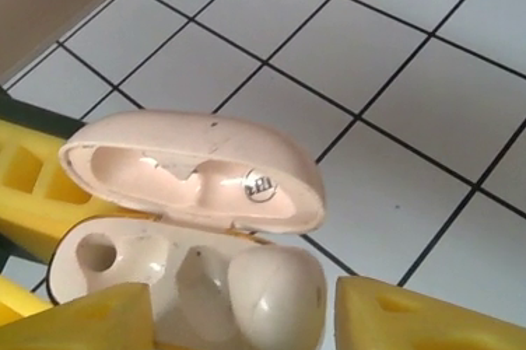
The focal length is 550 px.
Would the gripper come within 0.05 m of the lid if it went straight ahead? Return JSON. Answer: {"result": true}
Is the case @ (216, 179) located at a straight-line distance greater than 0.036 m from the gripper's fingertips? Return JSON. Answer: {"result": false}
